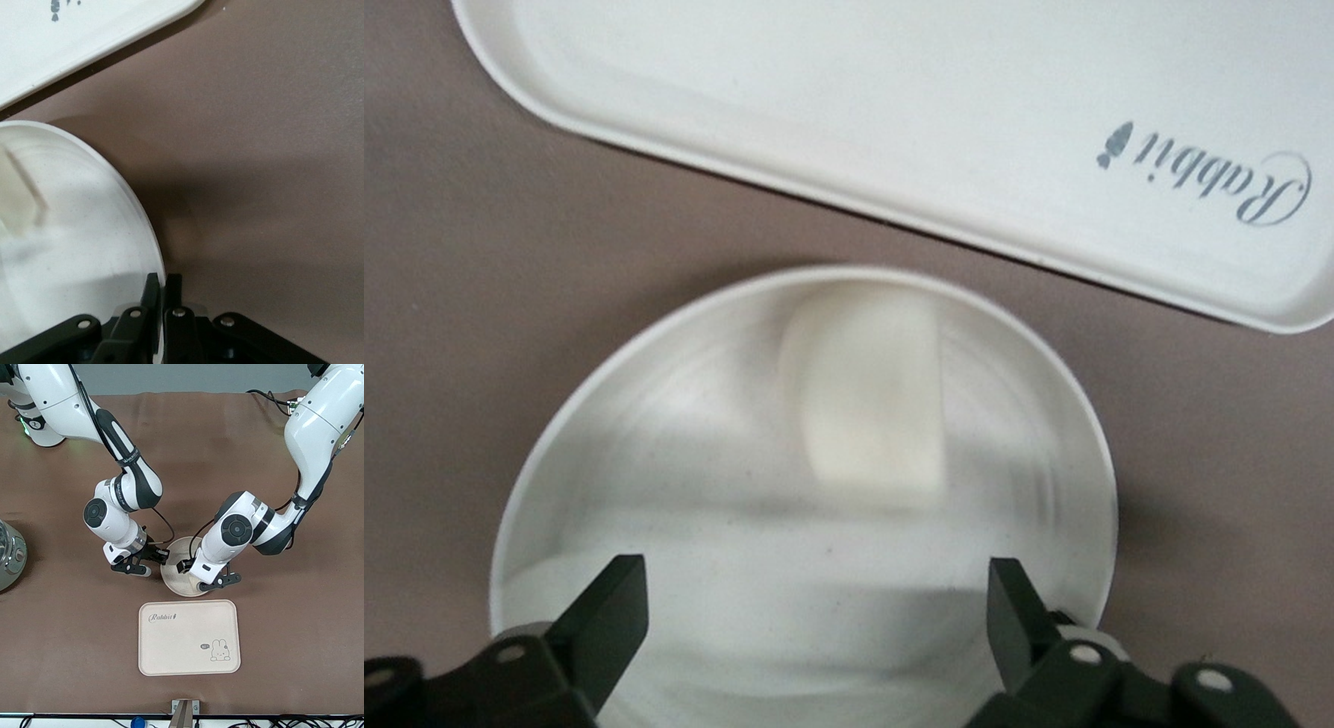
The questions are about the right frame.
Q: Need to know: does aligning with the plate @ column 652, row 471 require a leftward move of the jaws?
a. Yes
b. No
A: a
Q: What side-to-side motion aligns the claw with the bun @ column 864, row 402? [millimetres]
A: 14 mm to the right
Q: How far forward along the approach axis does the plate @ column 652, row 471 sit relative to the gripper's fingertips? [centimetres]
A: 2.1 cm
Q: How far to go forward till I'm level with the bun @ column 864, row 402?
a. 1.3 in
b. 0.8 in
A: b
